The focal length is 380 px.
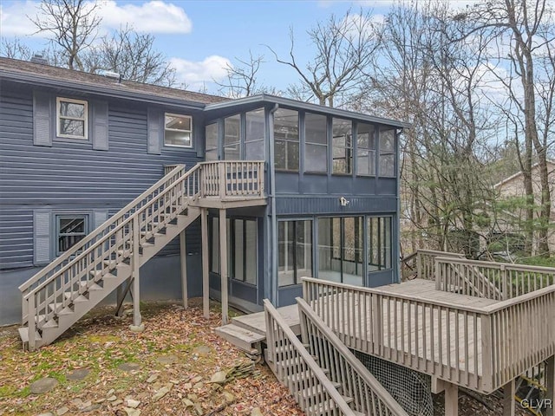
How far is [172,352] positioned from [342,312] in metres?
2.99

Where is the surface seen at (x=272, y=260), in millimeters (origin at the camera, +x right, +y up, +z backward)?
(-107, -1173, -8508)

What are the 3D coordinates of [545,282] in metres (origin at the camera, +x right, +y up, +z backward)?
(5.18, -1.45, -7.36)

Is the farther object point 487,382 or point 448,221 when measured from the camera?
point 448,221

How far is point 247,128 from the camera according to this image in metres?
9.30

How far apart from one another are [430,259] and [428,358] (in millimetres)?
6555

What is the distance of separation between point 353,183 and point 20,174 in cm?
785

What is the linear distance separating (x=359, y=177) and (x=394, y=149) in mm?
1752

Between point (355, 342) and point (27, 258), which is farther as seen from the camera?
point (27, 258)

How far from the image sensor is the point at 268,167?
337 inches

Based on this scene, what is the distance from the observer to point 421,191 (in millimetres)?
15758

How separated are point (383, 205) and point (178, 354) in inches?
279

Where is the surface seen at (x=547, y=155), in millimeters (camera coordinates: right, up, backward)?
(9069, 1761, -12773)

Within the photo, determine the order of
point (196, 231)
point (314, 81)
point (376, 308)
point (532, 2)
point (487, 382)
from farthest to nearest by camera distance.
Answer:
point (314, 81) > point (532, 2) > point (196, 231) > point (376, 308) > point (487, 382)

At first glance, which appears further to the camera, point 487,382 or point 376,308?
point 376,308

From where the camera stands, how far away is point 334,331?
6535 millimetres

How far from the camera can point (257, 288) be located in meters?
8.77

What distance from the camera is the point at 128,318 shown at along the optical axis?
8.17m

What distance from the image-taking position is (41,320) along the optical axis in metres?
6.82

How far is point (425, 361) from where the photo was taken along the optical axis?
5109mm

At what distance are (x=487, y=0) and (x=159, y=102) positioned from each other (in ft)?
37.1

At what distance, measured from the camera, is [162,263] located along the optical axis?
32.9ft

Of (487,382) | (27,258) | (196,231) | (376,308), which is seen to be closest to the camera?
(487,382)
